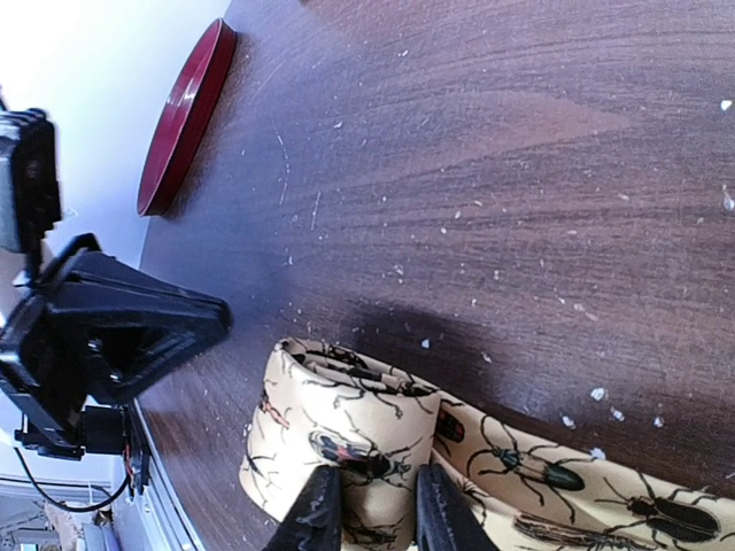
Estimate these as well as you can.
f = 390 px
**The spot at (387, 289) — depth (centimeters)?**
13.5 cm from the camera.

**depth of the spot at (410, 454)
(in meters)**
About 0.087 m from the camera.

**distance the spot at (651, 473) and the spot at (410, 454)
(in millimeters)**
58 mm

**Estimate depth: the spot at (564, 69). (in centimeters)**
Roughly 9.7 cm from the viewpoint.

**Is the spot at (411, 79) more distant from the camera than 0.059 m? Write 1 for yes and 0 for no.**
1

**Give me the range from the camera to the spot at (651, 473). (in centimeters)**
The depth is 6.3 cm.

